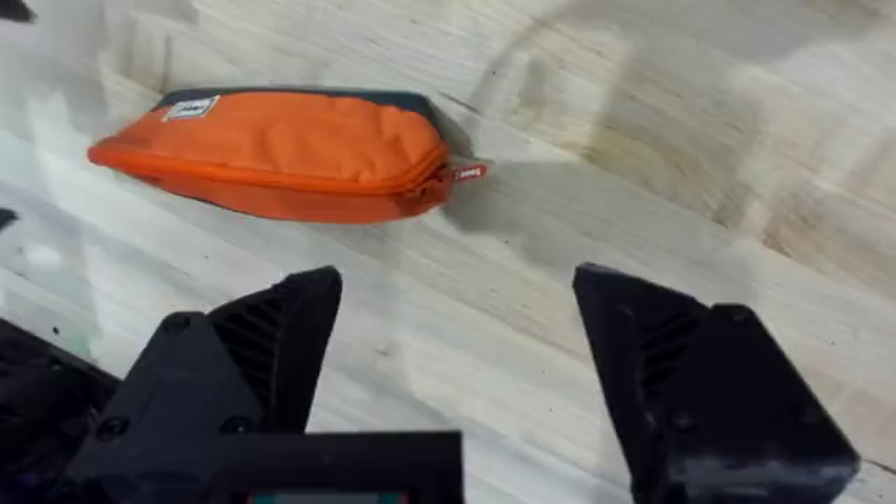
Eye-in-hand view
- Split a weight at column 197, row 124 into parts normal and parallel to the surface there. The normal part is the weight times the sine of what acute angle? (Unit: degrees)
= 26
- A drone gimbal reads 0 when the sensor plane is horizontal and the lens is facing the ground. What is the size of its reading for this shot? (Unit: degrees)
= 24
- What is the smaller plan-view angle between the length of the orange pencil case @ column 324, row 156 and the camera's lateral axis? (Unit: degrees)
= 0
